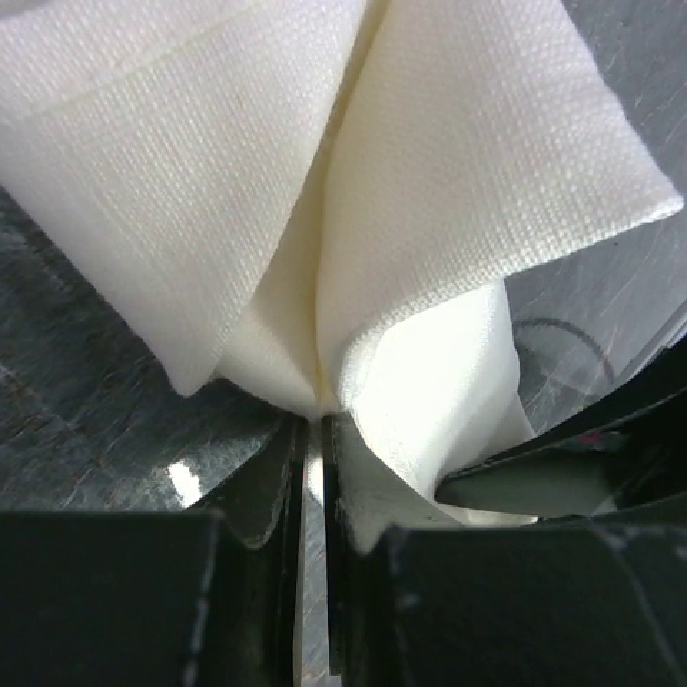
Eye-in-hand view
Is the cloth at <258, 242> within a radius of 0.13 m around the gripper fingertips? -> yes
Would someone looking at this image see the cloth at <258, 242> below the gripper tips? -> no
